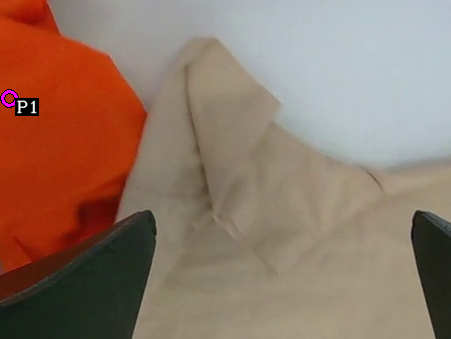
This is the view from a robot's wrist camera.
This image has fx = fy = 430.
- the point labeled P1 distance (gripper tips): 15.8 centimeters
